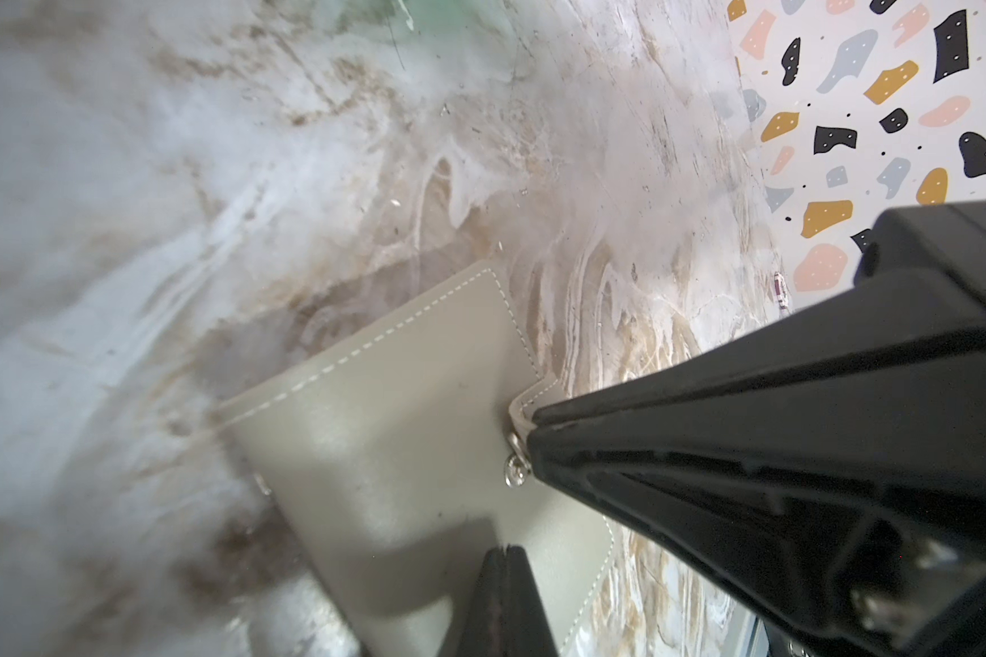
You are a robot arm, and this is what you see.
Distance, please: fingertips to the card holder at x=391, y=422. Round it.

approx 5 cm

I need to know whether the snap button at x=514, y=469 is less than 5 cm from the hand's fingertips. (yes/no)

Yes.

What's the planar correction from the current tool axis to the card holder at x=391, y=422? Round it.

2 cm to the left / 4 cm up.

